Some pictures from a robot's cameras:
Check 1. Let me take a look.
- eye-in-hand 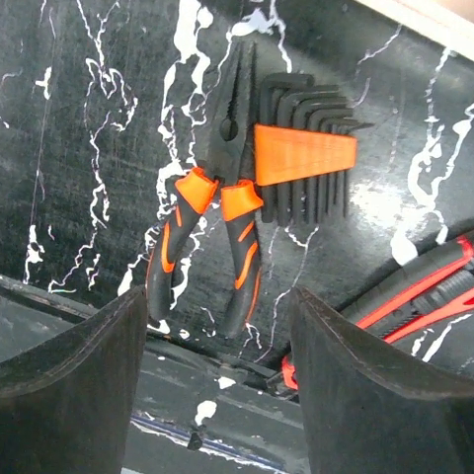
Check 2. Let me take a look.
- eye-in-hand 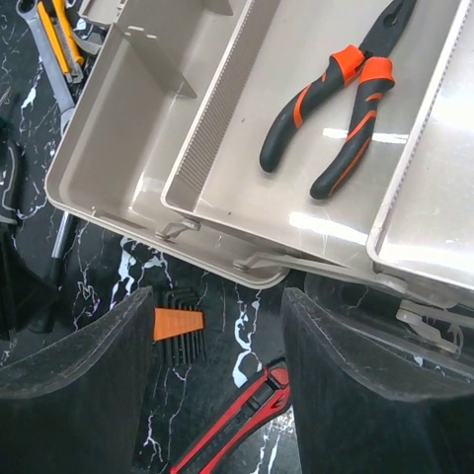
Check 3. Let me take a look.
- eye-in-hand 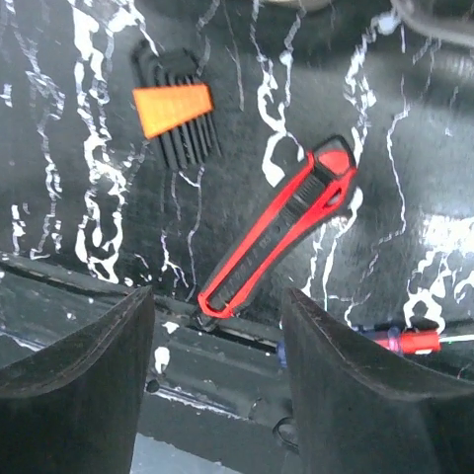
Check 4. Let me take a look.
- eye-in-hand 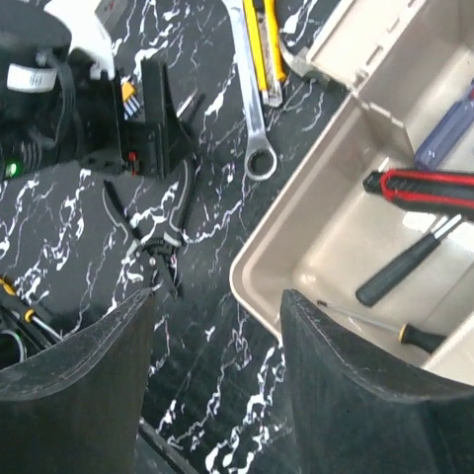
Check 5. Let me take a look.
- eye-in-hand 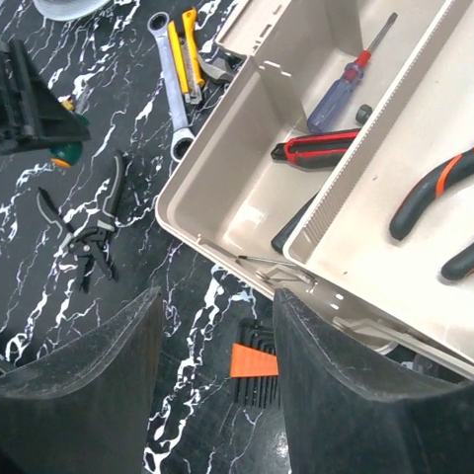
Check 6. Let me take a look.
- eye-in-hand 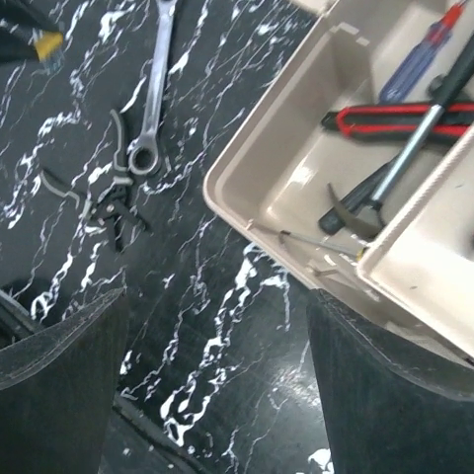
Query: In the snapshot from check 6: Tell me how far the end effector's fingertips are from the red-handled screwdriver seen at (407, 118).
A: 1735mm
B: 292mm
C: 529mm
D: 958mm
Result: B
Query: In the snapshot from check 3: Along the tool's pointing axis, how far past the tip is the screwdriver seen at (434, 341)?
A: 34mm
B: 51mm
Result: A
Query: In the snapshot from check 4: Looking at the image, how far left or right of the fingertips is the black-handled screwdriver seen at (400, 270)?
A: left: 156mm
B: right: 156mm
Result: B
